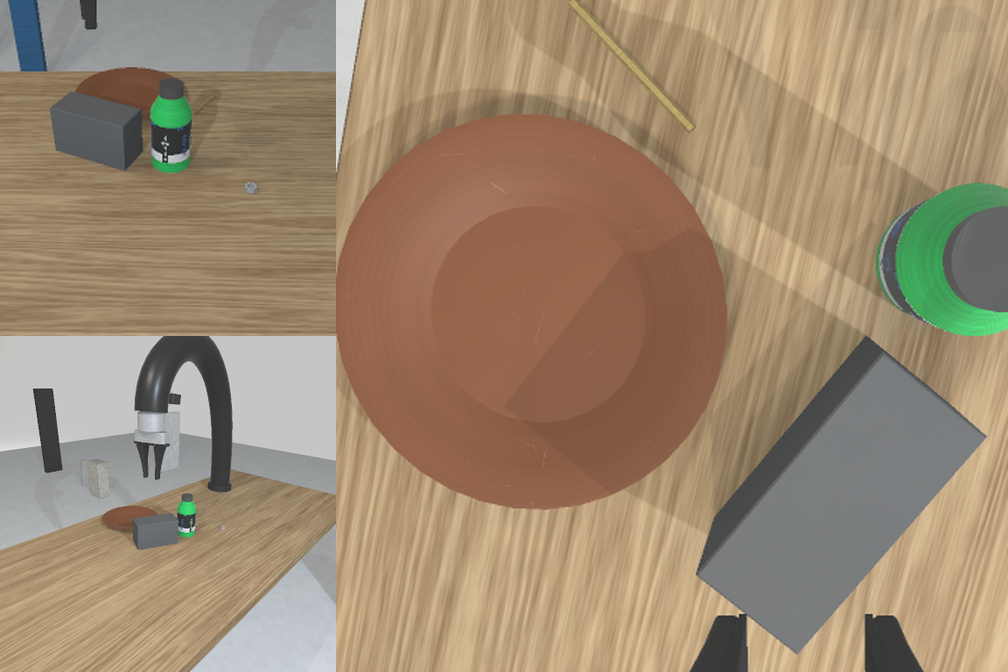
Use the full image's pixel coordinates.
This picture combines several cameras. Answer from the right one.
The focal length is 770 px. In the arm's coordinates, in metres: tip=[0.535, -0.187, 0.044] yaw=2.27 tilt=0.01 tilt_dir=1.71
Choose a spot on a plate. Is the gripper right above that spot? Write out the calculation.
Plate: pixel (529, 311)
Going straight down, the gripper lands at: (801, 499)
Error right in the image ≈ -0.115 m
Error up in the image ≈ 0.065 m
Image right, in the arm's axes = (cos(yaw), sin(yaw)) = (cos(2.27), sin(2.27)) = (-0.644, 0.765)
Image up, in the arm's axes = (-sin(yaw), cos(yaw)) = (-0.765, -0.644)
Move = error right × image right + error up × image up = -0.115 × (-0.644, 0.765) + 0.065 × (-0.765, -0.644) = (0.024, -0.130) m
Target = tip + move = (0.535, -0.187) + (0.024, -0.130) = (0.559, -0.317) m
Distance to move = √(0.024² + (-0.130)²) = 0.132 m
Lined up (within 0.02 m)? 0.132 ≥ 0.02, so no
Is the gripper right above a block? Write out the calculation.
Block: pixel (834, 494)
Going straight down, the gripper lands at: (801, 499)
Error right in the image ≈ 0.012 m
Error up in the image ≈ 0.002 m
Image right, in the arm's axes = (cos(yaw), sin(yaw)) = (cos(2.27), sin(2.27)) = (-0.644, 0.765)
Image up, in the arm's axes = (-sin(yaw), cos(yaw)) = (-0.765, -0.644)
Move = error right × image right + error up × image up = 0.012 × (-0.644, 0.765) + 0.002 × (-0.765, -0.644) = (-0.009, 0.008) m
Target = tip + move = (0.535, -0.187) + (-0.009, 0.008) = (0.526, -0.179) m
Distance to move = √((-0.009)² + 0.008²) = 0.012 m
Lined up (within 0.02 m)? 0.012 < 0.02, so yes
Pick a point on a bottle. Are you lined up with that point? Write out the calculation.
Bottle: pixel (968, 259)
Going straight down, the gripper lands at: (801, 499)
Error right in the image ≈ 0.048 m
Error up in the image ≈ 0.084 m
Image right, in the arm's axes = (cos(yaw), sin(yaw)) = (cos(2.27), sin(2.27)) = (-0.644, 0.765)
Image up, in the arm's axes = (-sin(yaw), cos(yaw)) = (-0.765, -0.644)
Move = error right × image right + error up × image up = 0.048 × (-0.644, 0.765) + 0.084 × (-0.765, -0.644) = (-0.095, -0.017) m
Target = tip + move = (0.535, -0.187) + (-0.095, -0.017) = (0.440, -0.204) m
Distance to move = √((-0.095)² + (-0.017)²) = 0.097 m
Lined up (within 0.02 m)? 0.097 ≥ 0.02, so no
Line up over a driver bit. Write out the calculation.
Driver bit: pixel (630, 65)
Going straight down, the gripper lands at: (801, 499)
Error right in the image ≈ -0.068 m
Error up in the image ≈ 0.165 m
Image right, in the arm's axes = (cos(yaw), sin(yaw)) = (cos(2.27), sin(2.27)) = (-0.644, 0.765)
Image up, in the arm's axes = (-sin(yaw), cos(yaw)) = (-0.765, -0.644)
Move = error right × image right + error up × image up = -0.068 × (-0.644, 0.765) + 0.165 × (-0.765, -0.644) = (-0.082, -0.158) m
Target = tip + move = (0.535, -0.187) + (-0.082, -0.158) = (0.453, -0.345) m
Distance to move = √((-0.082)² + (-0.158)²) = 0.178 m
Lined up before the move (within 0.02 m)? 0.178 ≥ 0.02, so no
